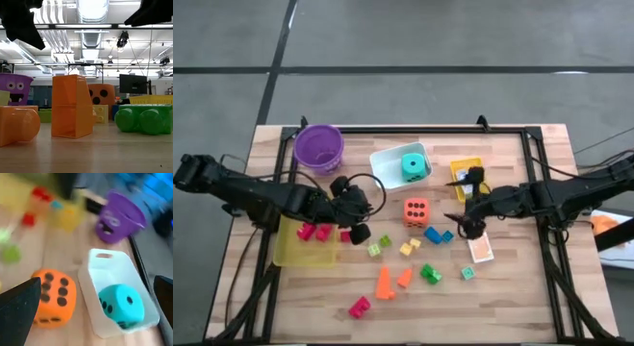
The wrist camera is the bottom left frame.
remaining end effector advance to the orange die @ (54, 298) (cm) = 11.1
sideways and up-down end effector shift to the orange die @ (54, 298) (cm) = 6.2 to the left, 8.9 down
